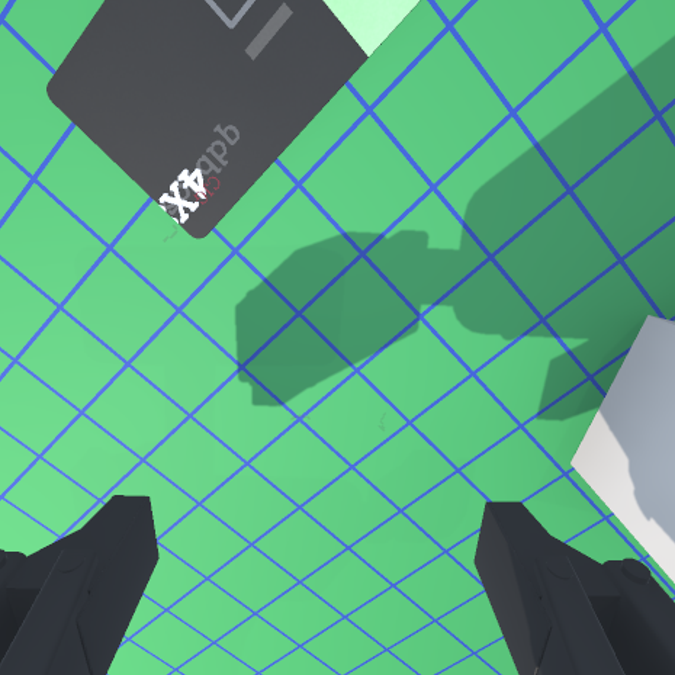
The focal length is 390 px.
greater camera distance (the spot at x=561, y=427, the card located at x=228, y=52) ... the spot at x=561, y=427
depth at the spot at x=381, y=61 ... 99 millimeters
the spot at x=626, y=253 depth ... 115 millimeters
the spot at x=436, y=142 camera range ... 105 millimeters
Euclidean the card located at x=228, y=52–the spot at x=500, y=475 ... 154 millimeters
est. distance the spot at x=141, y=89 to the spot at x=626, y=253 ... 141 millimeters
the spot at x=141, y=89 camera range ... 100 millimeters
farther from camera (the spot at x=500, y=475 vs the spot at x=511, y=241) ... the spot at x=500, y=475
